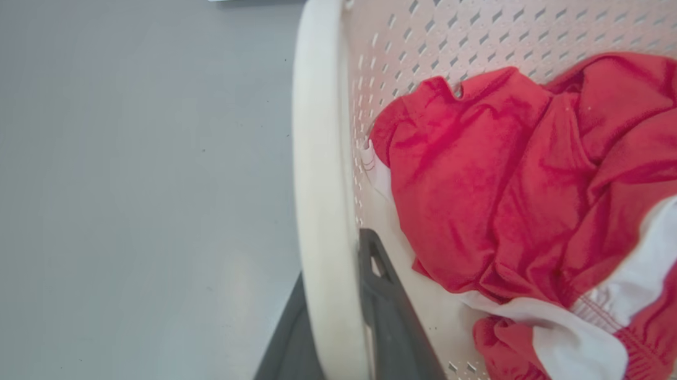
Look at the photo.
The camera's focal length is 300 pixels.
[request] Find the real distance, not the image one, between the red garment located at 502,184 and the spot at 249,330.
[reply] Approximately 210mm.
[request] Find the real distance, not the image one, between the spot at 59,111 and the spot at 245,170.
[reply] Approximately 185mm.
[request] Find the real distance, not the image one, between the spot at 655,42 and the spot at 431,304.
[reply] Approximately 211mm.
[request] Find the real distance, not the image one, between the spot at 163,17 and the spot at 243,80.
[reply] Approximately 104mm.
[request] Range to the spot at 431,304?
[reply] Approximately 196mm.
[request] Please tell me the depth of the red garment located at 502,184 as seen from the camera.
[reply] Depth: 193mm.
[request] Which one is farther, camera-wise: the spot at 655,42 or the spot at 163,17?
[reply] That would be the spot at 163,17.
[request] Of the spot at 249,330 and the spot at 59,111, which one is farther from the camera?
[reply] Farther: the spot at 59,111
